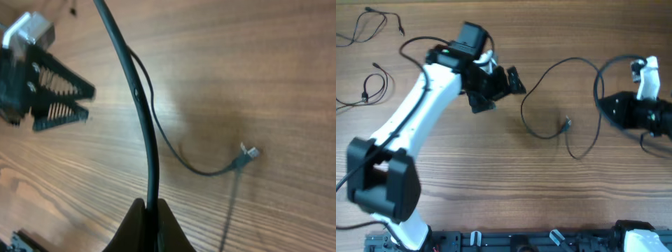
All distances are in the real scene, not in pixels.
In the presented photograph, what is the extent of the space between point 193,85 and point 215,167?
0.142 metres

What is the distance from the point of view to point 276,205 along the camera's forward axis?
0.995ft

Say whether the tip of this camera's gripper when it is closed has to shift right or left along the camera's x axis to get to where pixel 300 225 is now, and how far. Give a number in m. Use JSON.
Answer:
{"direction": "right", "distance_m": 0.169}

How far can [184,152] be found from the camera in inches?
15.03

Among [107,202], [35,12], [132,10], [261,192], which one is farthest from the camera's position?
[35,12]

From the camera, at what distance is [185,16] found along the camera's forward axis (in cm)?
43.0

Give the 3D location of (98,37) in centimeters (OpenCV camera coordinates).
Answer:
(-17.4, -22.1, 55.4)

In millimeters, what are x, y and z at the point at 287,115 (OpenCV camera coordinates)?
(160, -14, 317)

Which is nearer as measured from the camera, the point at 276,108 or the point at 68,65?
the point at 276,108

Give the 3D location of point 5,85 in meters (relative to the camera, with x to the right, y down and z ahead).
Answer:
(-0.160, -0.040, 0.210)

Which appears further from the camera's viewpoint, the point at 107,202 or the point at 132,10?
the point at 132,10

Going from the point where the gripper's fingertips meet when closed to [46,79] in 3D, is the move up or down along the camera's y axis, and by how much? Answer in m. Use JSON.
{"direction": "up", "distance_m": 0.082}

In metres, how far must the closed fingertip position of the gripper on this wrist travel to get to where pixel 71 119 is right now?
0.263

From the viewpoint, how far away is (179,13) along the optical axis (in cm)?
43.8

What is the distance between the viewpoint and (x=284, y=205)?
30.0cm

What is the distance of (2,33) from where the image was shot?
83.4cm

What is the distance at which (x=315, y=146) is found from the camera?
0.967ft

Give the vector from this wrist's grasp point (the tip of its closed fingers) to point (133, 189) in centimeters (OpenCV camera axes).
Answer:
(-5.6, 8.4, 32.4)

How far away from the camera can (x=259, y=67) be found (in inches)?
13.61

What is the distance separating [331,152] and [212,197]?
16.2 centimetres

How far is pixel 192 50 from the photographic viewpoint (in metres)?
0.408

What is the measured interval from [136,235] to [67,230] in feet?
1.706

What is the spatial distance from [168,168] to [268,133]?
16.5 centimetres

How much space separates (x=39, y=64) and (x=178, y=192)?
274 mm

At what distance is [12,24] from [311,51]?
3.373ft

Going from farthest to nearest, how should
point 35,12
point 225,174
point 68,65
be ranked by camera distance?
1. point 35,12
2. point 68,65
3. point 225,174

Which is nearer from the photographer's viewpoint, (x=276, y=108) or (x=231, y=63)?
(x=276, y=108)
